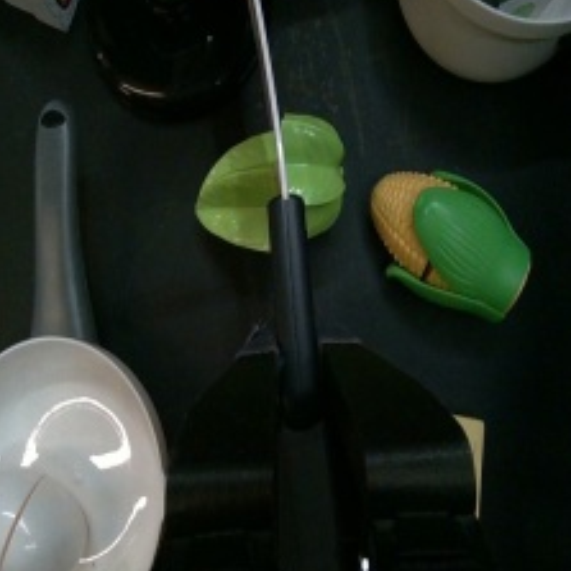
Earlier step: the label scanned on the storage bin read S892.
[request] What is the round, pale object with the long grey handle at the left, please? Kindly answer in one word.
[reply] Pan
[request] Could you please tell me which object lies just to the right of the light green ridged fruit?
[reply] The toy corn cob
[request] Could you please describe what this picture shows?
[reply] A black gripper holds a black-handled utensil with a thin metal shaft over a dark surface with a toy corn cob, a green starfruit-like object, a light-coloured pan and a white container.
[request] Give me the depth of the starfruit at (236, 193). Give it in meters. A rough figure will do.
[reply] 0.19 m
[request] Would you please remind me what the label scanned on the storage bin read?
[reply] The storage bin's label read S892.
